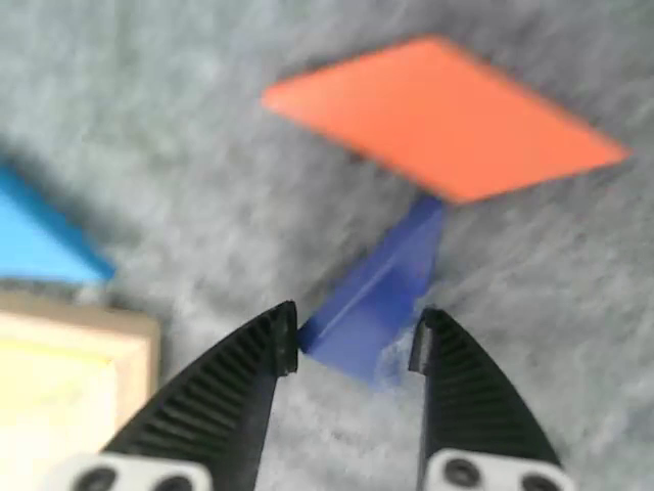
[request] Compute the depth of the orange parallelogram @ (445, 117) in camera coordinates.
(A) 0.092 m (B) 0.141 m
[reply] (A)
[request] I want the one farther from the camera, the spot at pixel (6, 47) or the spot at pixel (549, 338).
(A) the spot at pixel (549, 338) (B) the spot at pixel (6, 47)
[reply] (A)
[request] Which sits in front relative to the camera, the spot at pixel (619, 402) or the spot at pixel (612, 16)?
(A) the spot at pixel (619, 402) (B) the spot at pixel (612, 16)
[reply] (B)
[request] What's the distance to the spot at pixel (355, 71) from the camera position?
(A) 0.189 m (B) 0.088 m
[reply] (B)
[request] Kindly provide the distance between the spot at pixel (612, 16) and the orange parallelogram @ (445, 117).
(A) 0.132 m (B) 0.037 m (C) 0.070 m
[reply] (B)
